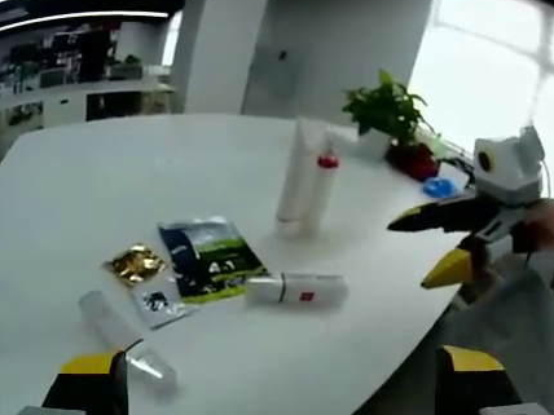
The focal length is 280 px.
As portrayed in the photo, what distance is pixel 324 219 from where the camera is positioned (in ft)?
1.699

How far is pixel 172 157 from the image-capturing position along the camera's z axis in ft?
2.091

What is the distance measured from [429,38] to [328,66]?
3.850 ft

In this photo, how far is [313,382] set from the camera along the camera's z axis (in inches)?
8.70

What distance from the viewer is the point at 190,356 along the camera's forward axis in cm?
21.9

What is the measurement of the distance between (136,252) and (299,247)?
0.239m

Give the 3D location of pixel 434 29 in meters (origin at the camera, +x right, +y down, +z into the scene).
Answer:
(1.420, -1.687, 1.805)

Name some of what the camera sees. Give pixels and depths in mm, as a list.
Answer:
- red label (304, 295): 303 mm
- small sachet (150, 301): 260 mm
- white tube (290, 172): 379 mm
- red collar (328, 162): 406 mm
- potted plant (388, 113): 961 mm
- white table (92, 177): 472 mm

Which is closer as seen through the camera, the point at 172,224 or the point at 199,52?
the point at 172,224

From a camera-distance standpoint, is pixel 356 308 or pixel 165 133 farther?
pixel 165 133

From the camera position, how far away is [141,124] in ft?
2.877

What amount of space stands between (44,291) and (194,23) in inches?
114.12

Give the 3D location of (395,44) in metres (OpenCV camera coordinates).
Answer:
(1.127, -1.606, 2.127)

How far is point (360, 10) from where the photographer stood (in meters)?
2.273

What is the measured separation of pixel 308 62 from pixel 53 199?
311.5 cm

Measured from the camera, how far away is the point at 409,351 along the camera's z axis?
0.270 m

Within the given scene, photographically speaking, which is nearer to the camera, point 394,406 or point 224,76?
point 394,406

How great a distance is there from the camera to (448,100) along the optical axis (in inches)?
75.61
